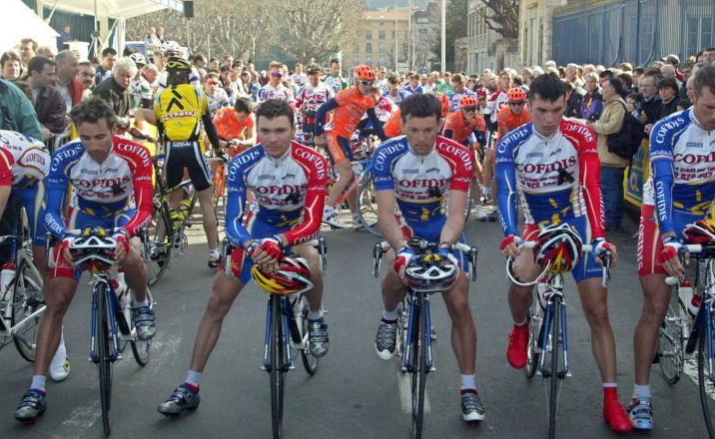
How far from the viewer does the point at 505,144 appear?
572 cm

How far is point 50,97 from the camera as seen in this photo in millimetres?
10588

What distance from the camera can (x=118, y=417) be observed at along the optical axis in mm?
5780

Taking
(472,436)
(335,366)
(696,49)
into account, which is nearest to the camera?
(472,436)

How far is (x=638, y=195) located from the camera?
12477 millimetres

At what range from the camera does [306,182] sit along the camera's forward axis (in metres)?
5.90

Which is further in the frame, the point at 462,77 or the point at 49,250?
the point at 462,77

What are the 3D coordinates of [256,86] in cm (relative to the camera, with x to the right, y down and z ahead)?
(-306, -404, 2814)

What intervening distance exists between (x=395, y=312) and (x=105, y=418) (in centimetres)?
191

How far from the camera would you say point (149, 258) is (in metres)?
9.23

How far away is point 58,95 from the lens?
1061 centimetres

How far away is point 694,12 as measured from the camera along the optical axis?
19977 millimetres

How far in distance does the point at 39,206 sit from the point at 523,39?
166 ft

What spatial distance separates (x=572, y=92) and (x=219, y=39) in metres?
62.1

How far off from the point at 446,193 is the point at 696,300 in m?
1.69

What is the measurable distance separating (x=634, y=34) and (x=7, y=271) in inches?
872

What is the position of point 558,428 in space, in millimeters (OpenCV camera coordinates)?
(1198, 1246, 5465)

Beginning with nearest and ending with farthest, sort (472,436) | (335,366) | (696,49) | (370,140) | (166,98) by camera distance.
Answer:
1. (472,436)
2. (335,366)
3. (166,98)
4. (370,140)
5. (696,49)

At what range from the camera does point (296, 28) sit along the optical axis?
78.3m

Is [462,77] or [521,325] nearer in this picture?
[521,325]

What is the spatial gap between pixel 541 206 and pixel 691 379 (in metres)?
1.66

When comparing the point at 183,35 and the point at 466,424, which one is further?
the point at 183,35

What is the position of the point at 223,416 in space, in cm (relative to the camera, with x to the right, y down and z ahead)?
(-83, 122, 578)
